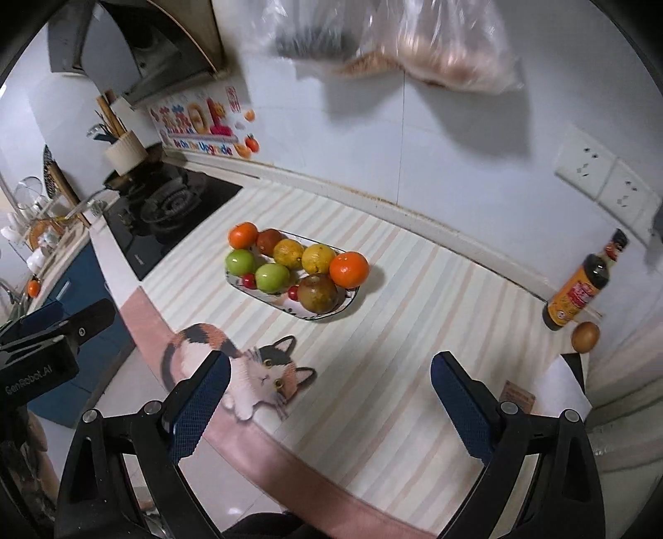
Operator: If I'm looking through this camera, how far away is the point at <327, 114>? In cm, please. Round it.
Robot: ~44 cm
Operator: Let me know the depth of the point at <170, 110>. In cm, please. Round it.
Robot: ~72 cm
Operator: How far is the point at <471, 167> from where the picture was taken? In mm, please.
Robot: ~349 mm
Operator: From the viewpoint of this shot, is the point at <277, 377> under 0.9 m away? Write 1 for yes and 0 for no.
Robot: 1
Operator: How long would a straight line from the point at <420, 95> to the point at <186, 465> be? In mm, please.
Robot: ~1588 mm
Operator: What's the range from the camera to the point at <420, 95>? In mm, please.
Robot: ~307 mm
